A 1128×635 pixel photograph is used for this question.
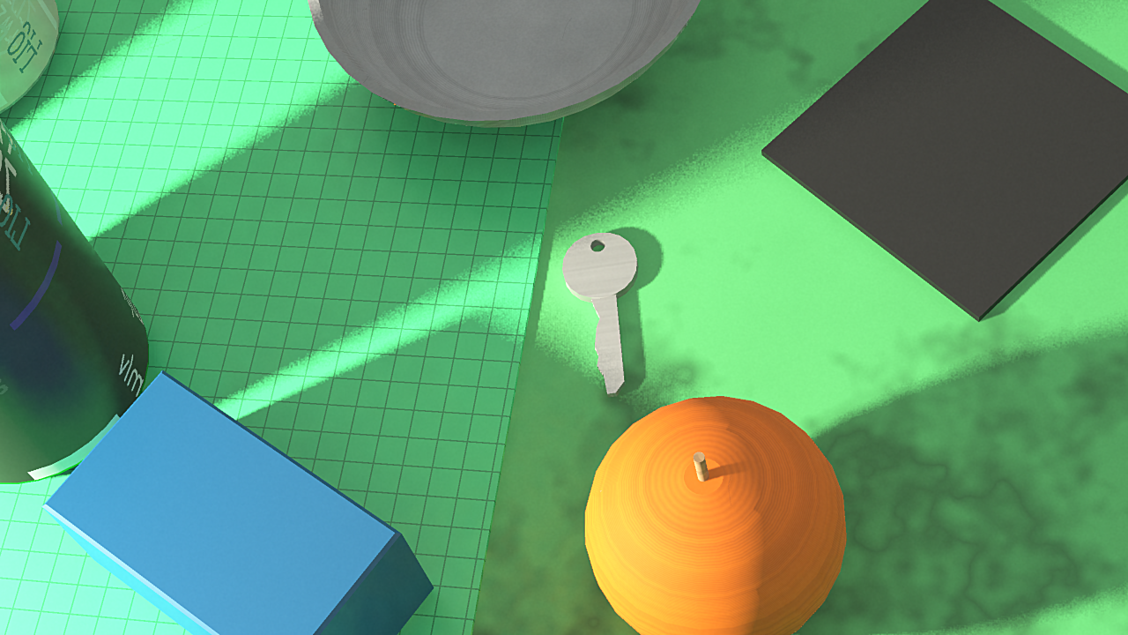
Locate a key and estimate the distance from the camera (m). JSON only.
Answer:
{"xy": [603, 291], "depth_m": 0.515}

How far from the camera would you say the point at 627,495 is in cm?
43.2

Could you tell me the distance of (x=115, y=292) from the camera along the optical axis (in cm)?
50.7

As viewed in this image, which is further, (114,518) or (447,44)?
(447,44)

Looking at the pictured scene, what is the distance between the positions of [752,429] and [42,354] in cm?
17.6

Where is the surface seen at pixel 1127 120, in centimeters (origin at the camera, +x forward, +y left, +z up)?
(51.5, -15.1, 5.3)

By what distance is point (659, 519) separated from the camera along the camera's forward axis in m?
0.425

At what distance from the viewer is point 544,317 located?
51.8 centimetres

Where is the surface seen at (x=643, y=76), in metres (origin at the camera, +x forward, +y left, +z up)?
(0.551, -0.023, 0.069)

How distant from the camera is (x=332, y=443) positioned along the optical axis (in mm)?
507

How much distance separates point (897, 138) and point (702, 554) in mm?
156

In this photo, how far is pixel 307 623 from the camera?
1.454 feet

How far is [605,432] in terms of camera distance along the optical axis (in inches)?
19.60

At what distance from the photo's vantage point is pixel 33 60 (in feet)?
1.884

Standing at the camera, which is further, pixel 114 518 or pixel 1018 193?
pixel 1018 193

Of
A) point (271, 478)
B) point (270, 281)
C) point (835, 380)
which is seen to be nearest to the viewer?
point (271, 478)

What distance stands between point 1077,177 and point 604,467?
159 mm

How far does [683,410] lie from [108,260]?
19.3 cm
